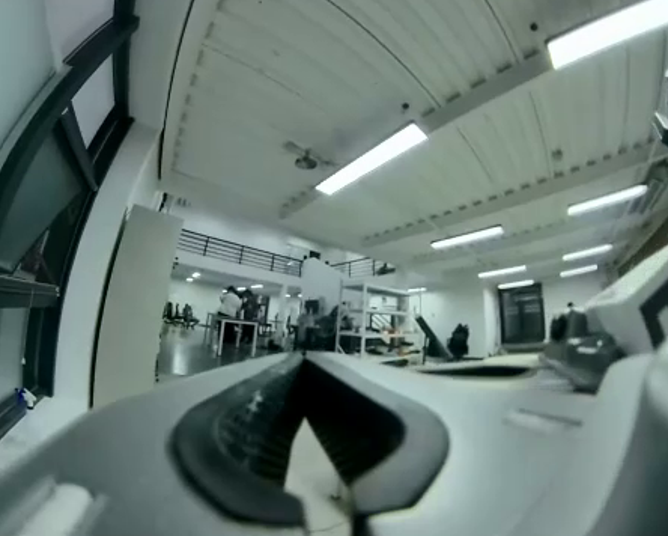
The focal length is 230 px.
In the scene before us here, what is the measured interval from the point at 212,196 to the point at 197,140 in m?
0.980

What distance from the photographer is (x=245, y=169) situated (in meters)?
2.420

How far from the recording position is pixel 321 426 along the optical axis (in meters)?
0.093

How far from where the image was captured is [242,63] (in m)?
1.142

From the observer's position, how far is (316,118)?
1716 mm

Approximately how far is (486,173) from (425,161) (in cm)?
83.9

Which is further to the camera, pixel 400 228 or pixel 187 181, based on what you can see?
pixel 400 228

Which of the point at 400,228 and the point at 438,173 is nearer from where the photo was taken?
the point at 438,173

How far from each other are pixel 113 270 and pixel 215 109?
5.189 ft

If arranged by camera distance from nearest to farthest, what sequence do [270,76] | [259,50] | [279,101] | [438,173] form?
[259,50]
[270,76]
[279,101]
[438,173]

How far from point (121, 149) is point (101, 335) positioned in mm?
1394

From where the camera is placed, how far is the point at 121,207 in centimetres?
113.4

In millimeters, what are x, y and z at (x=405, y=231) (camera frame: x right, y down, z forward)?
(1258, -625, 3929)

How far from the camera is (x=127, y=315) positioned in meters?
1.123

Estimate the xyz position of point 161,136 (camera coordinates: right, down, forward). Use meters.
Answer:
(-1.586, -1.225, 1.515)

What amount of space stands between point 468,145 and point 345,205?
5.964 ft

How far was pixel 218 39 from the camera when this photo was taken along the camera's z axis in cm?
92.4

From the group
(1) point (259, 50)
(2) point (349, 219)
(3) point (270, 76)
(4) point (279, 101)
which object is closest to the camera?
(1) point (259, 50)

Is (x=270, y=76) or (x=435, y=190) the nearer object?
(x=270, y=76)

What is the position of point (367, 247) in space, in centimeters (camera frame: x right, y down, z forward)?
(68.1, -40.0, 455.1)

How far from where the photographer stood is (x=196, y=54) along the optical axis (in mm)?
970

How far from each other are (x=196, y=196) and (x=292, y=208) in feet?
4.544

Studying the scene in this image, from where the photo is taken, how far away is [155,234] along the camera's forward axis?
129.8cm
